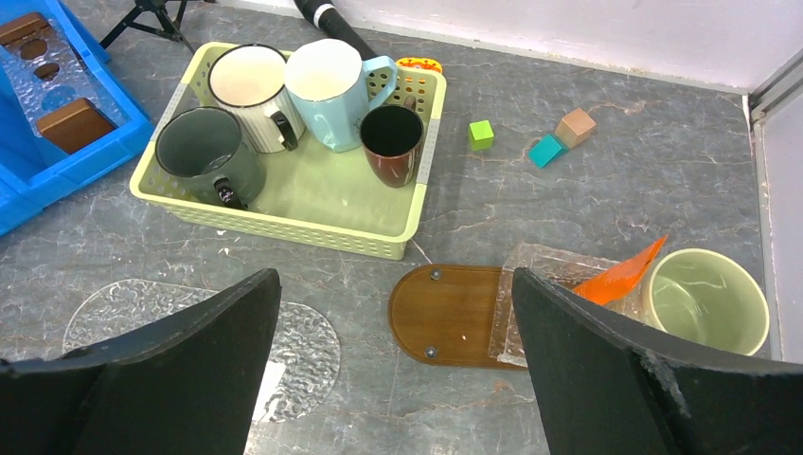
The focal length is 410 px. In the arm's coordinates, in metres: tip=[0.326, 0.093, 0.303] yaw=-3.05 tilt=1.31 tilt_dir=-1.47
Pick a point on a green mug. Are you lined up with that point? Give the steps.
Green mug: at (704, 302)
Where the gripper would land if lowered vertically: (404, 363)
Error right in the image: about 0.279 m
Error up in the image: about 0.047 m
Image right, in the arm's axes = (cos(yaw), sin(yaw)) = (cos(-3.05), sin(-3.05)) = (-0.996, -0.091)
Image up, in the arm's axes = (-sin(yaw), cos(yaw)) = (0.091, -0.996)
Move = error right * image right + error up * image up = 0.279 * (-0.996, -0.091) + 0.047 * (0.091, -0.996) = (-0.274, -0.072) m
Goal = tip + move = (0.326, 0.093) + (-0.274, -0.072) = (0.052, 0.021) m
Distance to move = sqrt((-0.274)^2 + (-0.072)^2) = 0.283 m
Lined up (within 0.02 m)? 0.283 >= 0.02, so no
